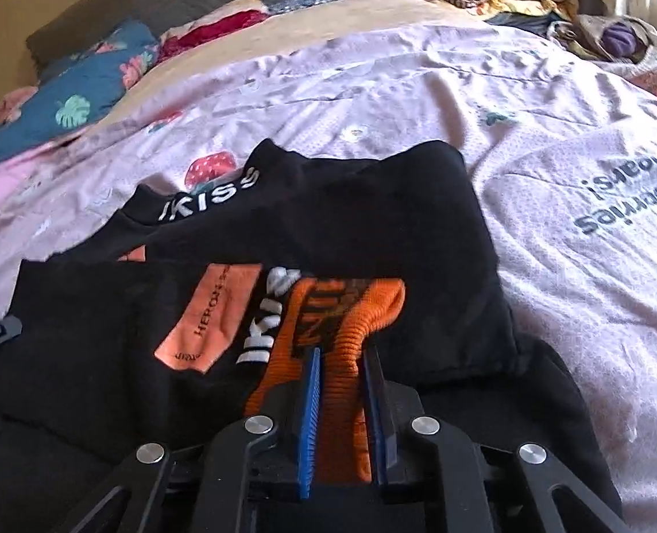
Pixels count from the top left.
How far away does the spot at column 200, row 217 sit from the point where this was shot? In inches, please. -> approx. 10.0 in
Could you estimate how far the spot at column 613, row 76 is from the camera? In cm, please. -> approx. 30.4 cm
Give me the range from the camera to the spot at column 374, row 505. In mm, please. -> approx. 108 mm
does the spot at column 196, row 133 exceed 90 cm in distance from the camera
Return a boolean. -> false
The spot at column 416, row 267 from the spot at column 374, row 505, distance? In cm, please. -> approx. 11.2 cm
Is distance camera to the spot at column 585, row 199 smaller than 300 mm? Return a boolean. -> true
